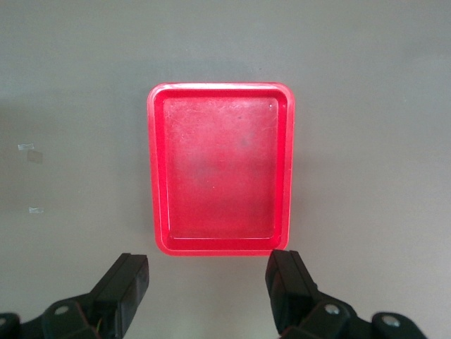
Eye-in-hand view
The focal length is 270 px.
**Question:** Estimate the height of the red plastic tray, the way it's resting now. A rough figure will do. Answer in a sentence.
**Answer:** Its top is 3 cm up.

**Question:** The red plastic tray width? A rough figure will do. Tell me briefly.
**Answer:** roughly 26 cm

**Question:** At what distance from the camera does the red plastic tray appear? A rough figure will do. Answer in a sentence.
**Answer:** I'd estimate 53 cm.

